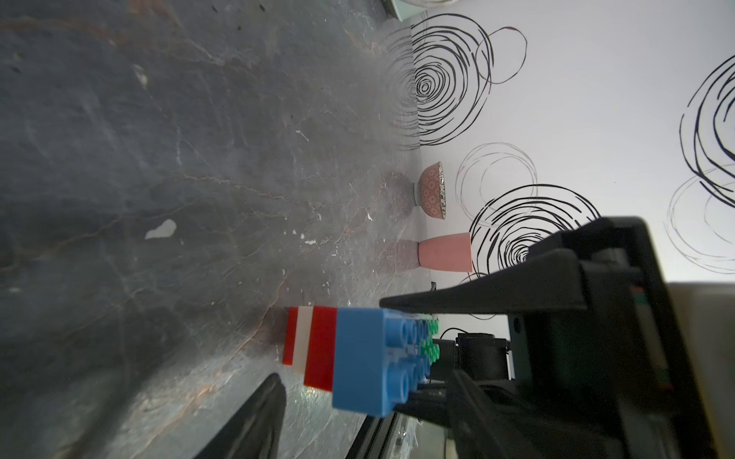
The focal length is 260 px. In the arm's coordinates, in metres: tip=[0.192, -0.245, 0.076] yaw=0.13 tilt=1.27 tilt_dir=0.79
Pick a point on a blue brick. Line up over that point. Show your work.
Blue brick: pixel (381, 365)
Spot straight below the gripper: (364, 377)
Offset right in the image ≈ -0.008 m (measured parallel to the ground, though from here the point appears right of the landing spot)
Offset up in the image ≈ 0.007 m
Image right, in the arm's axes = (cos(yaw), sin(yaw)) = (cos(0.13), sin(0.13)) = (0.992, 0.130)
Image up, in the arm's axes = (-sin(yaw), cos(yaw)) = (-0.130, 0.992)
Move = offset right × image right + offset up × image up = -0.008 × (0.992, 0.130) + 0.007 × (-0.130, 0.992) = (-0.009, 0.006) m
Goal = tip + move = (0.192, -0.245) + (-0.009, 0.006) = (0.183, -0.239) m
Length of the move = √((-0.009)² + 0.006²) = 0.011 m
Already lined up (within 0.02 m)? 0.011 < 0.02, so yes
